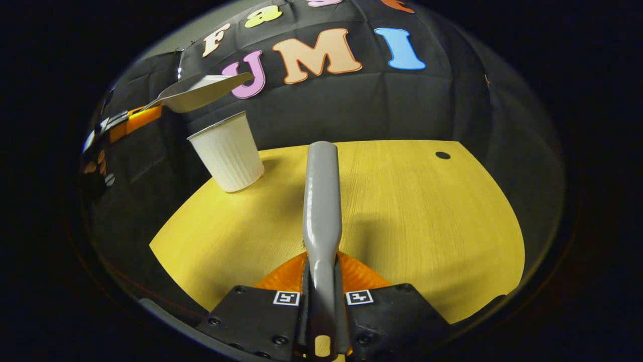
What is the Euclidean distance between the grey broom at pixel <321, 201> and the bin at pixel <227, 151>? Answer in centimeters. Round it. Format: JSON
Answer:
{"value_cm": 32}
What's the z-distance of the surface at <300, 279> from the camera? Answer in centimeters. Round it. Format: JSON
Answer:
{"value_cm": 8}
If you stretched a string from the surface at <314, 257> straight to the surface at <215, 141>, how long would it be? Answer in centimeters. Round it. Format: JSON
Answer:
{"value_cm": 36}
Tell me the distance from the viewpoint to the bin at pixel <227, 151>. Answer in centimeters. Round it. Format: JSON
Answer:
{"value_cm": 33}
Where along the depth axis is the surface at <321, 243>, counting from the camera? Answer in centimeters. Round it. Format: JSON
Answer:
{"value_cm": 10}
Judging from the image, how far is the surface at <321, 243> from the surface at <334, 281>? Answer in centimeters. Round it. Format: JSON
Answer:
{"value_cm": 3}
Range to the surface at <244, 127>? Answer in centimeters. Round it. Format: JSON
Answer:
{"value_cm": 34}
